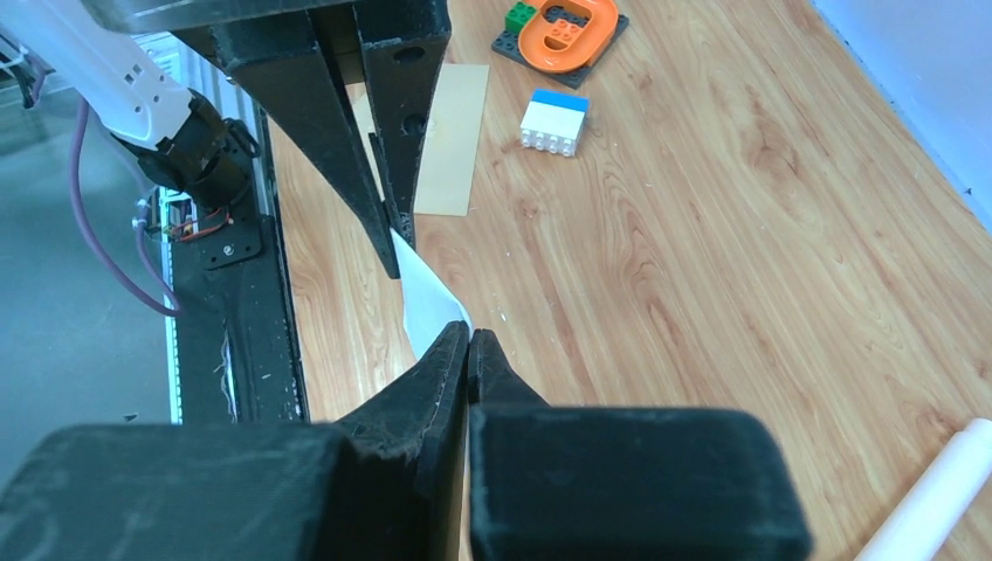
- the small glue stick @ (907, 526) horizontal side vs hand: Right
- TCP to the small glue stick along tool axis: 1.9 centimeters
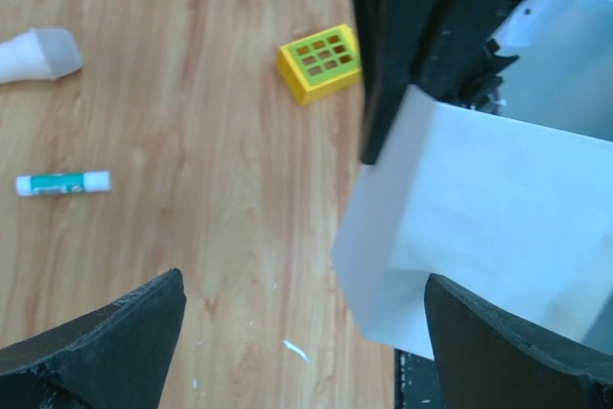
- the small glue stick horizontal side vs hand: Left
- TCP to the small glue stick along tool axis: 22.0 centimeters
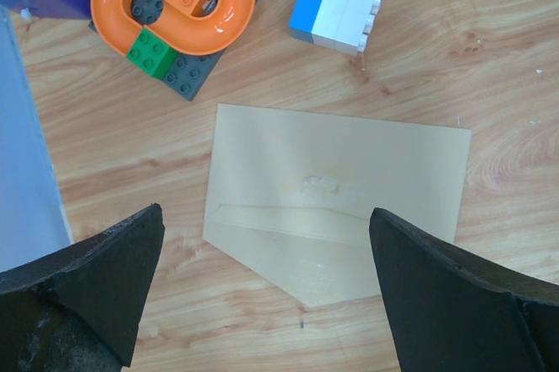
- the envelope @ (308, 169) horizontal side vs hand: Right
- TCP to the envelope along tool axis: 12.7 centimeters
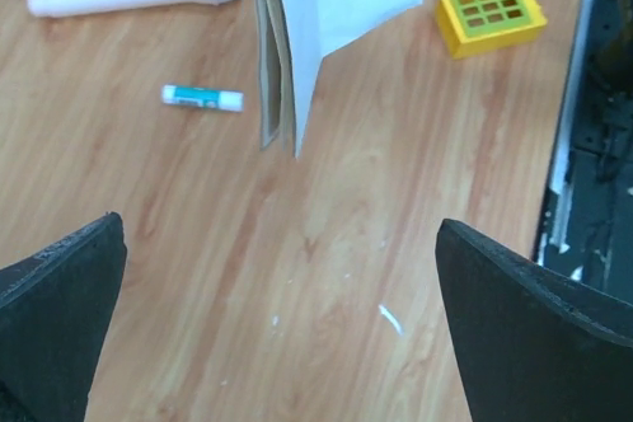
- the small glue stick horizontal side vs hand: Left
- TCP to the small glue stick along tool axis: 33.0 centimeters
